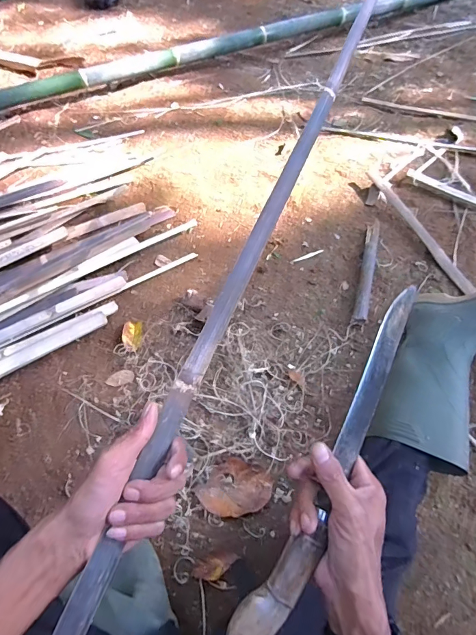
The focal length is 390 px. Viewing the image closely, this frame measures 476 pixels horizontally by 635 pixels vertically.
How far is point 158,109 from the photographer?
1441mm

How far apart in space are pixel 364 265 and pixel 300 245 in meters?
0.181

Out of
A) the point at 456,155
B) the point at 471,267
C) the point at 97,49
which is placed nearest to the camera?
the point at 471,267

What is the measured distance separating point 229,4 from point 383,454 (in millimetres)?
2446

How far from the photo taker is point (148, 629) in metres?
0.529

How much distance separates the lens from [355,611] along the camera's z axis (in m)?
0.331

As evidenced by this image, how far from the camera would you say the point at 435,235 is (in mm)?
1032

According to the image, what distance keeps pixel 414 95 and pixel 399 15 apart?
30.88 inches

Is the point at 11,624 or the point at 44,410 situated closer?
the point at 11,624

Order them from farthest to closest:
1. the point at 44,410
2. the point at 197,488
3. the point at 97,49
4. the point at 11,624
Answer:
the point at 97,49, the point at 44,410, the point at 197,488, the point at 11,624

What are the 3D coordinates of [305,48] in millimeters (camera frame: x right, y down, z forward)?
(321, -1284, 1782)

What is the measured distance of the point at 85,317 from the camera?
0.884 m

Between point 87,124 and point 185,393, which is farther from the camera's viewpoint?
point 87,124

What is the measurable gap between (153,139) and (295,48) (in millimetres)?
971

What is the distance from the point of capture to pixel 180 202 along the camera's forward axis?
113.5cm

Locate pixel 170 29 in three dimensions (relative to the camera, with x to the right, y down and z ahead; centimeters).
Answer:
(-34.4, -147.0, 189.2)

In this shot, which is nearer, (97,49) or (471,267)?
(471,267)

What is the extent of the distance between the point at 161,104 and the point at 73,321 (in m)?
1.016

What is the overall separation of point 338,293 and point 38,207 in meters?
0.866

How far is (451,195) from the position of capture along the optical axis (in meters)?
1.088

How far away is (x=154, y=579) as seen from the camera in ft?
2.021

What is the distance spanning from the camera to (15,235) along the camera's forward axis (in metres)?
1.027

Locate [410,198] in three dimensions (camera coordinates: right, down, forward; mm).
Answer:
(497, -345, 1118)
